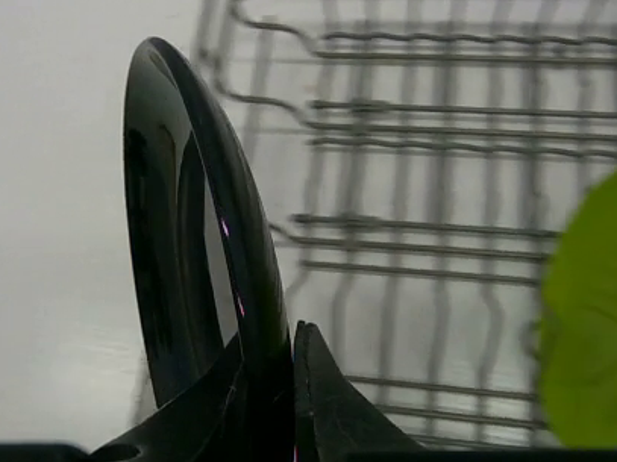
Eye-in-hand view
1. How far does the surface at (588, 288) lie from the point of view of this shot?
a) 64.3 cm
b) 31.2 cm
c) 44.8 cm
b
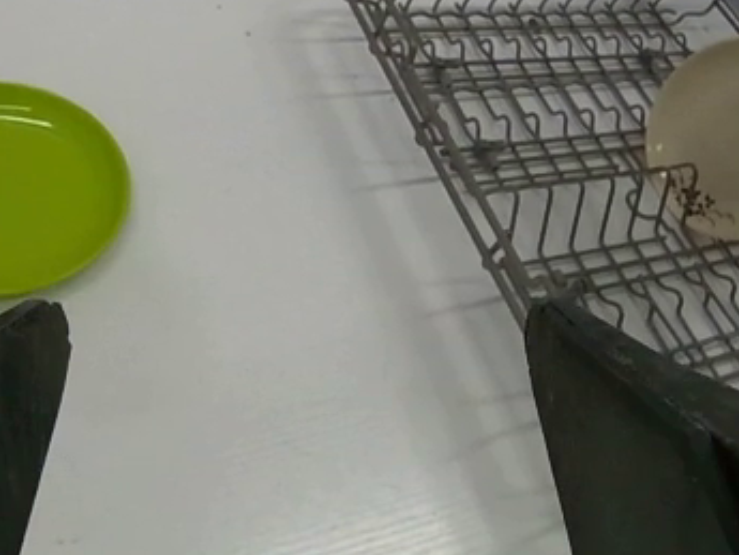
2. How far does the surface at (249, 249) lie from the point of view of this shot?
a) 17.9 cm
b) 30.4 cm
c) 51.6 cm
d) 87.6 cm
c
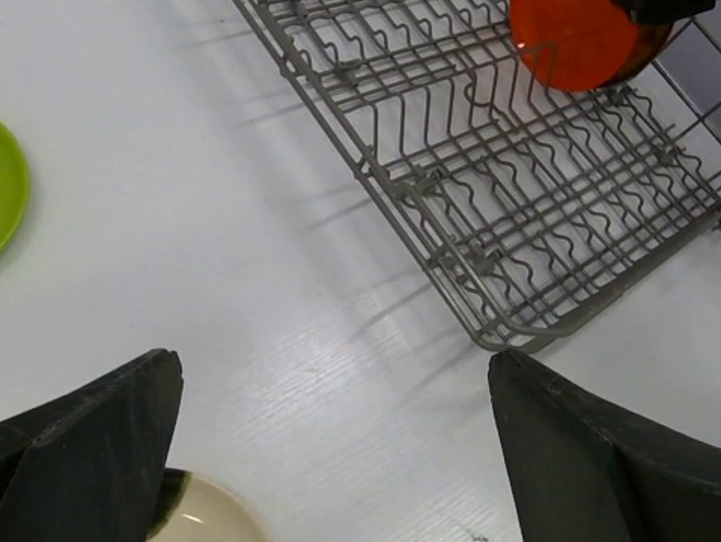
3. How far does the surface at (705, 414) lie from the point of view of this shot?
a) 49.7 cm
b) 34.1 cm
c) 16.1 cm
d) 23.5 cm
a
